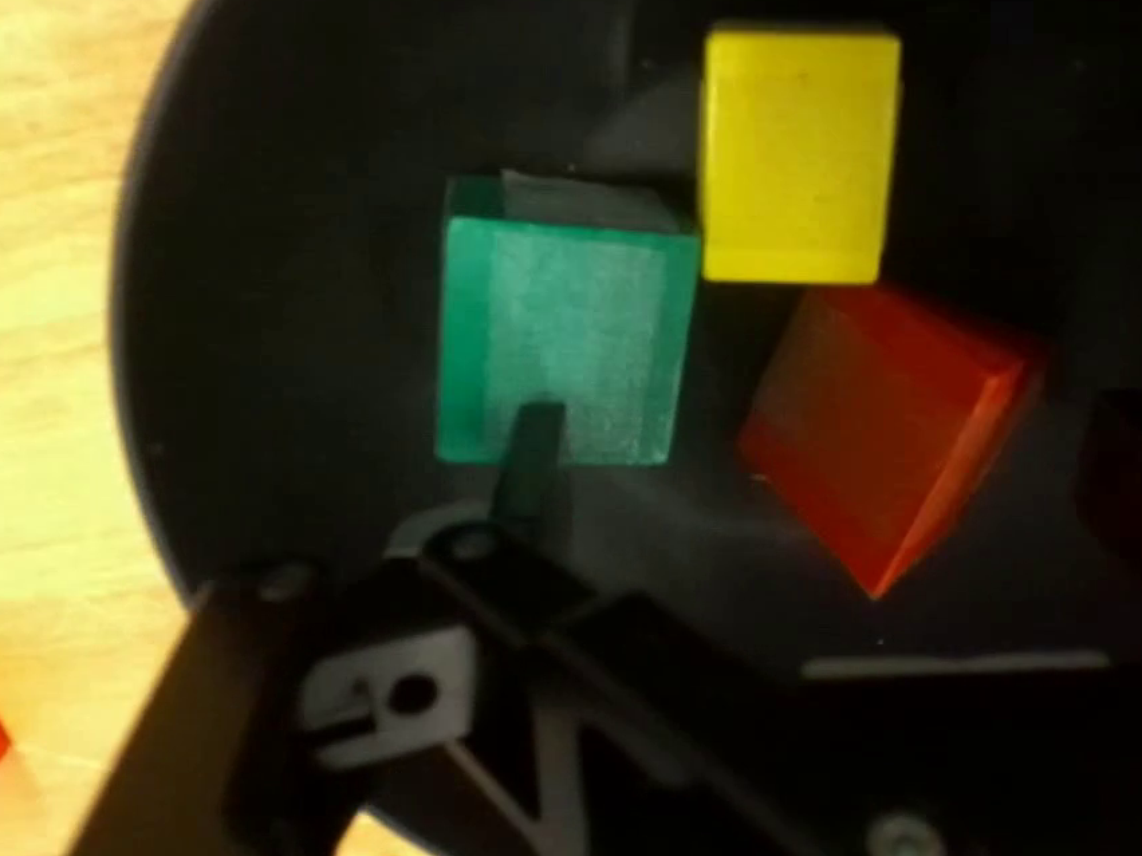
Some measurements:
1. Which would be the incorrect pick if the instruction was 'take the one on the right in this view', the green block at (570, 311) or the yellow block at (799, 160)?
the green block
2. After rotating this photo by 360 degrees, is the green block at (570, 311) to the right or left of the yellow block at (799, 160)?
left
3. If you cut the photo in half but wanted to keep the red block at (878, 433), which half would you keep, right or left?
right
